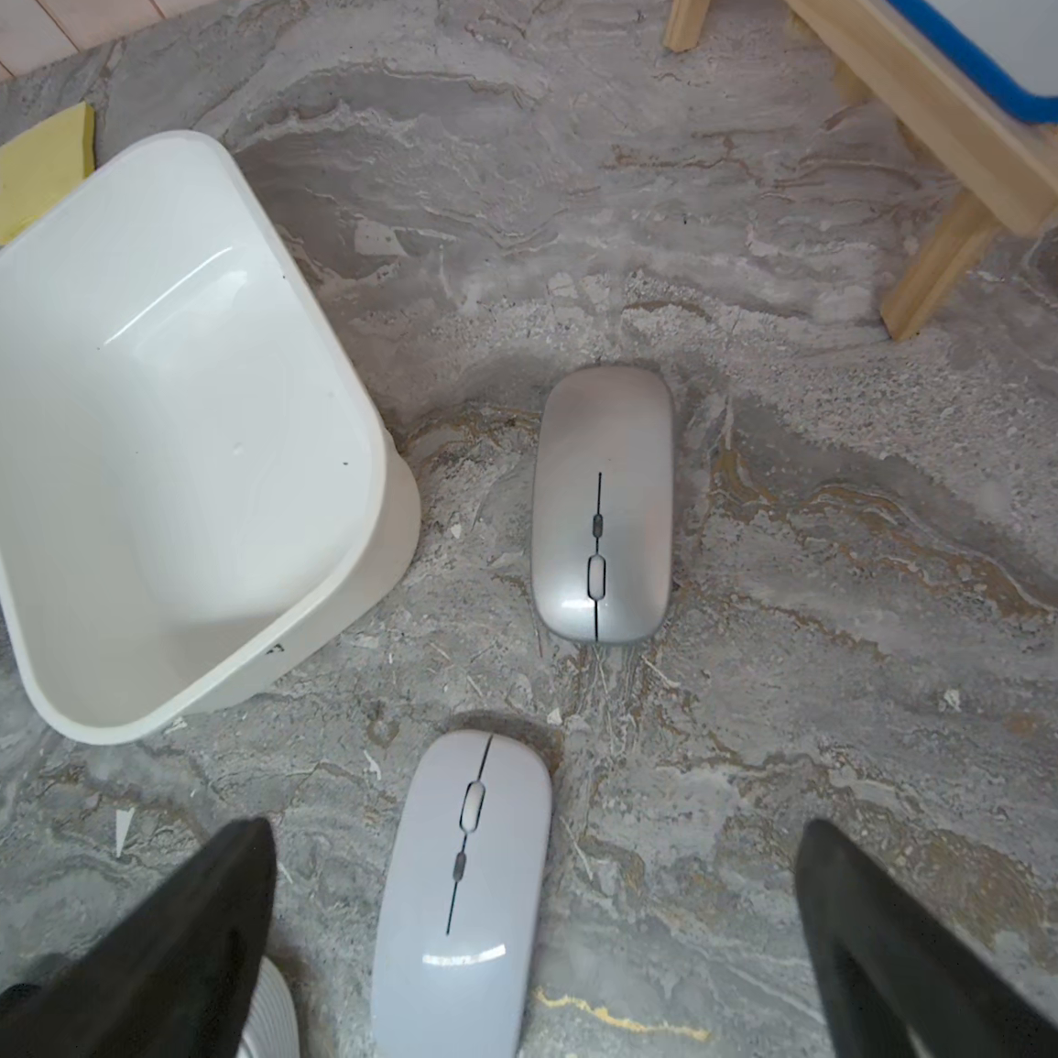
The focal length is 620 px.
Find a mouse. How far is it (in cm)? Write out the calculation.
Pixel: (474, 823)
Endpoints: (385, 887), (538, 909)
Apparent size = √((538 − 385)² + (909 − 887)²) = 155 px
Actual size ≈ 5.8 cm
Distance from the camera = focal length × actual size ÷ apparent size = 620 × 5.8 ÷ 155 = 23.2 cm
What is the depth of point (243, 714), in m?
0.28
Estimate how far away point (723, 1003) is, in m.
0.21
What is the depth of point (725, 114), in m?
0.30
